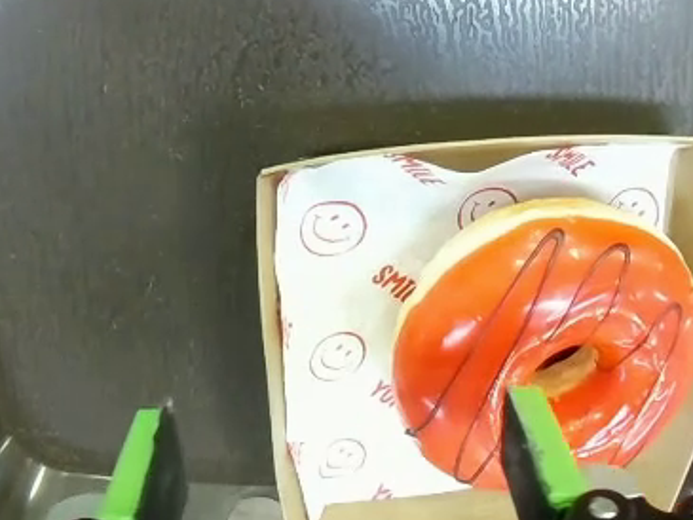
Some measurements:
(1) Looking at this photo, what's the depth of the point at column 587, row 18?
a. 17 cm b. 36 cm c. 73 cm d. 151 cm
Solution: a.
(2) Please tell me the depth of the point at column 542, row 513 as seen from the camera.
a. 2 cm b. 6 cm c. 11 cm d. 3 cm
Solution: c.
(3) nearer the camera? the point at column 431, row 410 or the point at column 335, row 484
a. the point at column 335, row 484 b. the point at column 431, row 410
Solution: b.
(4) Camera distance of the point at column 293, row 334?
a. 35 cm b. 18 cm c. 9 cm
Solution: b.
(5) Is the point at column 502, row 289 farther from the camera than the point at column 211, row 384?
a. No b. Yes
Solution: a.
(6) what's the real distance the point at column 293, row 334 to the point at column 587, row 18
a. 5 cm b. 12 cm c. 7 cm
Solution: b.
(7) Give an estimate of the distance between the point at column 211, row 384 and the point at column 502, row 289.
a. 10 cm b. 22 cm
Solution: a.
